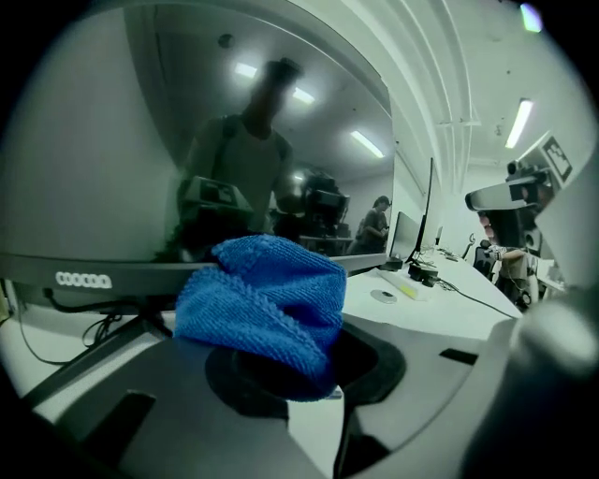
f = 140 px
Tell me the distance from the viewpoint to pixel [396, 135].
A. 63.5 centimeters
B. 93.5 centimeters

B

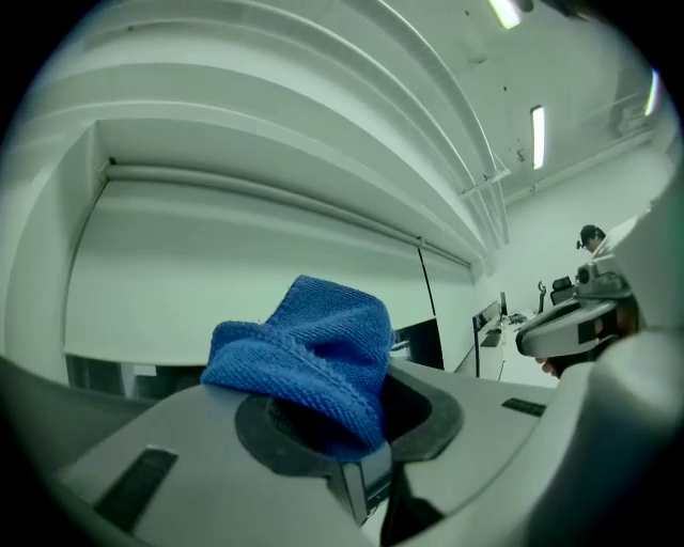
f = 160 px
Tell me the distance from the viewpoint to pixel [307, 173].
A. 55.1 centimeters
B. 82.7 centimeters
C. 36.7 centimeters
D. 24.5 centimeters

A

